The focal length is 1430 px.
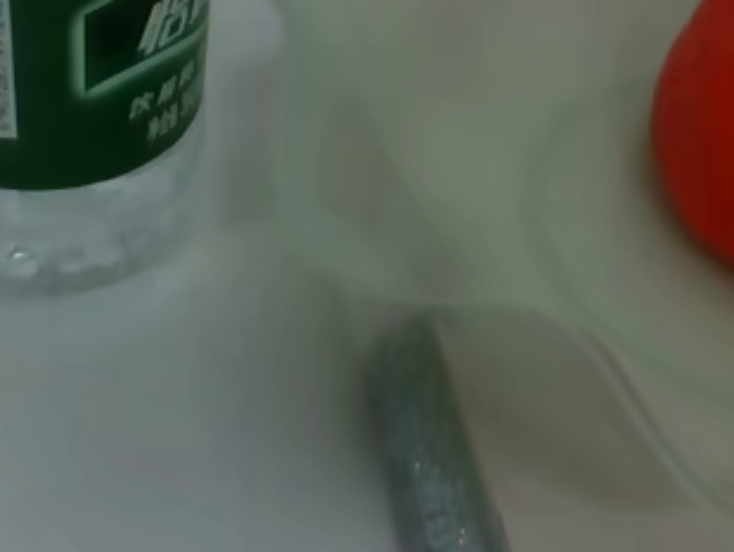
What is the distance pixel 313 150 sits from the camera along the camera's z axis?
9.20 inches

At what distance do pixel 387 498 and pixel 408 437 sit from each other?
13 millimetres

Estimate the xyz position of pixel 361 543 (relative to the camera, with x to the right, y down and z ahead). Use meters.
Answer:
(-0.001, 0.043, 0.232)

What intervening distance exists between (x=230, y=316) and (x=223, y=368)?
0.039ft

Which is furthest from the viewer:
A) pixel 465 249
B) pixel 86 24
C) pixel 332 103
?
pixel 465 249

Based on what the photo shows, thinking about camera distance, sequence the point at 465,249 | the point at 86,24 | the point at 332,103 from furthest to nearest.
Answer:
the point at 465,249 > the point at 332,103 > the point at 86,24

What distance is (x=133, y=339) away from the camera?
253 millimetres

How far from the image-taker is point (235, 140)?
290 mm

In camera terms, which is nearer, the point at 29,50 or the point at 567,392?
the point at 29,50

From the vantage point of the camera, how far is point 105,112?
8.91 inches

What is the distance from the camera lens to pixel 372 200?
24.6 centimetres

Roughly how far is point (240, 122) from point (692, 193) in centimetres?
9.0

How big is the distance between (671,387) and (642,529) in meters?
0.030

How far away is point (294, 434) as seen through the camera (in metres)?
0.244

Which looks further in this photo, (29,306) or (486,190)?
(486,190)

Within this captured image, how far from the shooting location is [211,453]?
239 mm

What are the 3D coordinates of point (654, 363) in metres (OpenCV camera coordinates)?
(0.052, 0.016, 0.265)

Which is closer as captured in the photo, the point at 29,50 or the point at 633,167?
the point at 29,50

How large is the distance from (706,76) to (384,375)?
8.0cm

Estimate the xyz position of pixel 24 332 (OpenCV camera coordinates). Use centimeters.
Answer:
(-6.1, 1.0, 25.0)

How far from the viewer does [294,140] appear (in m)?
0.232

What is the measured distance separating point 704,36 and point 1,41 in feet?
0.435

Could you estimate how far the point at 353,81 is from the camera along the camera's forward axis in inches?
9.95
